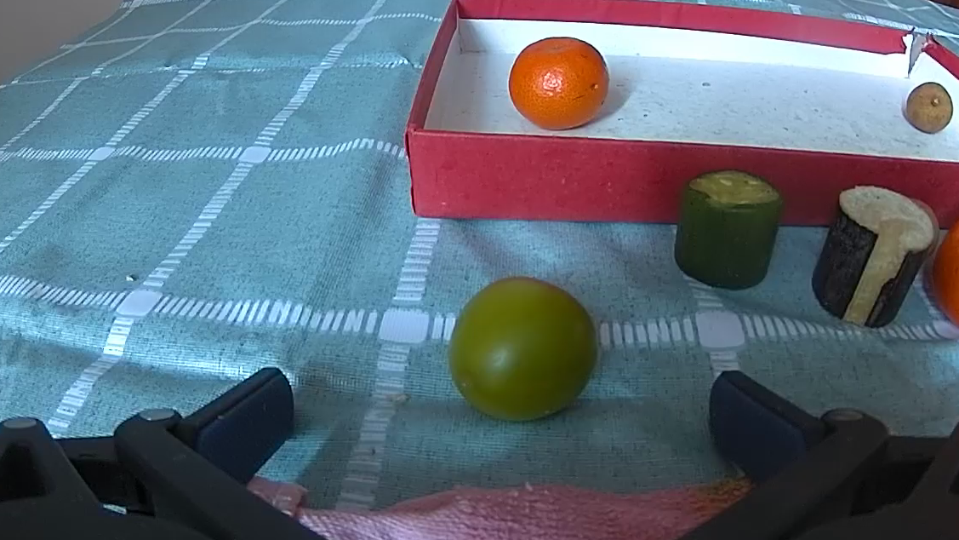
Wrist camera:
Jaw opening for the green round fruit at x=522, y=347?
A. 32.4 cm
B. 15.1 cm
C. 3.3 cm
D. 7.1 cm
C
Next: the red box or the green round fruit at x=522, y=347, which is closer to the camera?
A. the red box
B. the green round fruit
B
